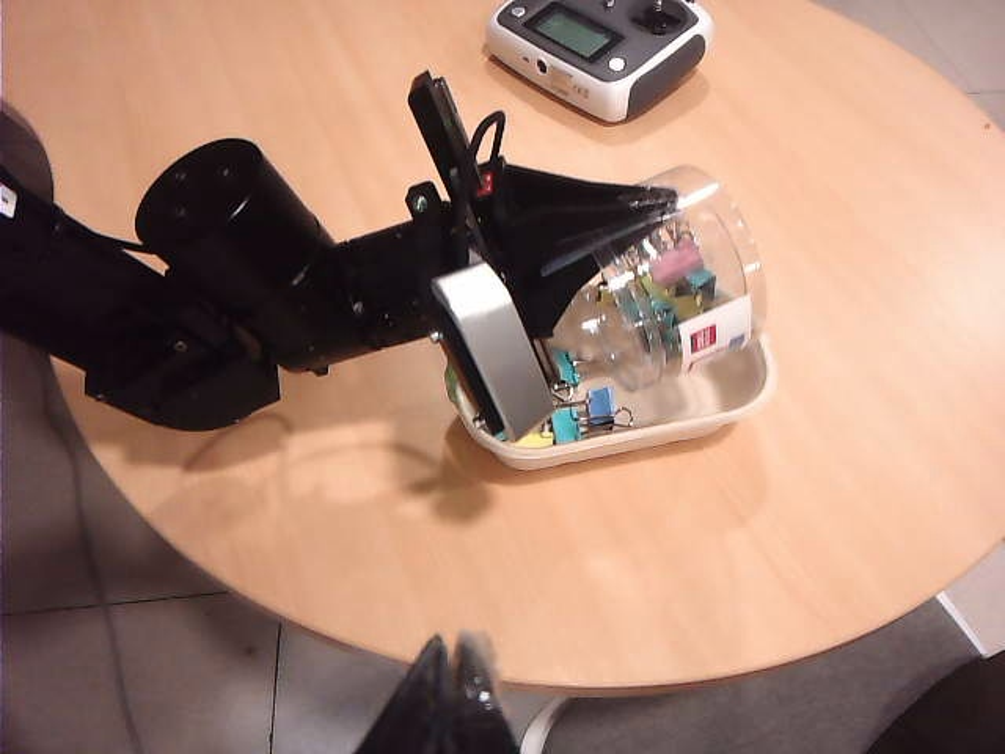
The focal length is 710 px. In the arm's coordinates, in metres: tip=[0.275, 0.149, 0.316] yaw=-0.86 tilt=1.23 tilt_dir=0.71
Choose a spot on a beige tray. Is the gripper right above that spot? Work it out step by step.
Beige tray: pixel (746, 401)
Where the gripper would land: below the picture
Error right in the picture: about 0.141 m
Error up in the picture: about 0.223 m
Picture right, in the arm's axes = (cos(yaw), sin(yaw)) = (cos(-0.86), sin(-0.86)) = (0.652, -0.758)
Picture up, in the arm's axes = (-sin(yaw), cos(yaw)) = (0.758, 0.652)
Move = error right * picture right + error up * picture up = 0.141 * (0.652, -0.758) + 0.223 * (0.758, 0.652) = (0.261, 0.039) m
Goal = tip + move = (0.275, 0.149) + (0.261, 0.039) = (0.536, 0.188) m
Length of the move = sqrt(0.261^2 + 0.039^2) = 0.264 m
Lined up (within 0.02 m)? 0.264 >= 0.02, so no
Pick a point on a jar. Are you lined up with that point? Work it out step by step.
Jar: pixel (679, 292)
Where the gripper would land: below the picture
Error right in the picture: about 0.083 m
Error up in the picture: about 0.210 m
Picture right, in the arm's axes = (cos(yaw), sin(yaw)) = (cos(-0.86), sin(-0.86)) = (0.652, -0.758)
Picture up, in the arm's axes = (-sin(yaw), cos(yaw)) = (0.758, 0.652)
Move = error right * picture right + error up * picture up = 0.083 * (0.652, -0.758) + 0.210 * (0.758, 0.652) = (0.213, 0.074) m
Goal = tip + move = (0.275, 0.149) + (0.213, 0.074) = (0.488, 0.223) m
Length of the move = sqrt(0.213^2 + 0.074^2) = 0.225 m
Lined up (within 0.02 m)? 0.225 >= 0.02, so no
